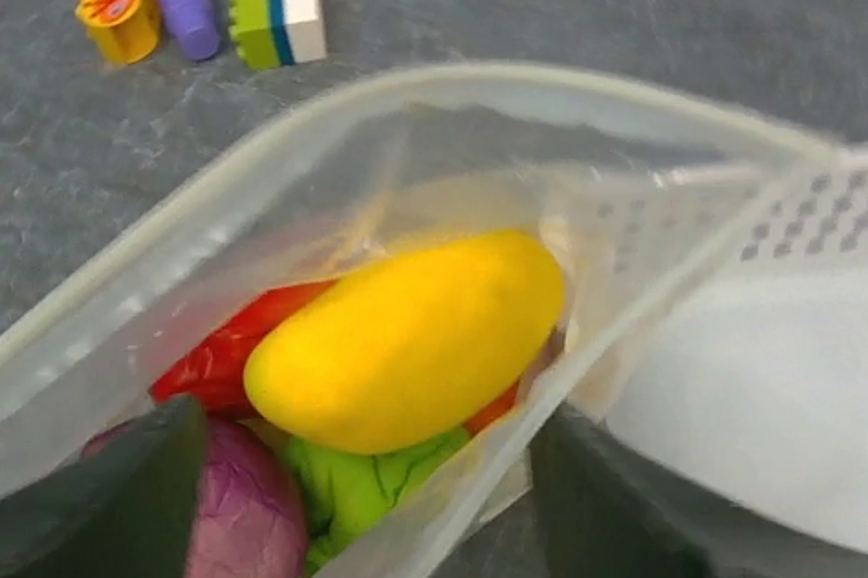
**Always grabbing the leftmost remaining item in view, which of the toy block located at (277,6) or the yellow mango gets picked second?**
the yellow mango

**Should a stitched panorama frame go on the left or right edge to reveal more space on the toy block located at (277,6)'s side of the gripper?**
left

**Would the yellow mango need a longer hook than the toy block located at (277,6) to pull it in to the camera?**
no

